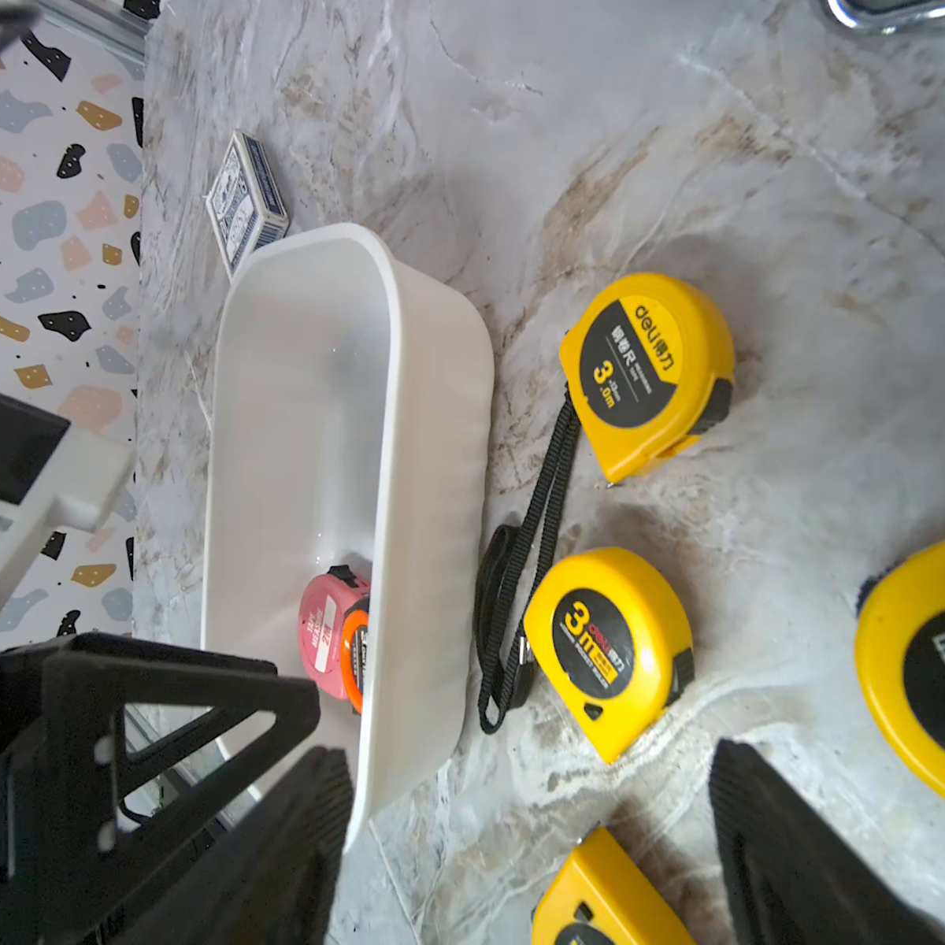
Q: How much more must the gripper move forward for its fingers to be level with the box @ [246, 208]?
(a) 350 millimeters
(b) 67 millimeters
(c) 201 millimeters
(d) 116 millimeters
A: a
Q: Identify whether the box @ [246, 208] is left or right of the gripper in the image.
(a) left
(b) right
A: a
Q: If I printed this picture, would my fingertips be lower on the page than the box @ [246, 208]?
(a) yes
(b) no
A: a
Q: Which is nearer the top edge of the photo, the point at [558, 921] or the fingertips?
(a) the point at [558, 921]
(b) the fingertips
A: b
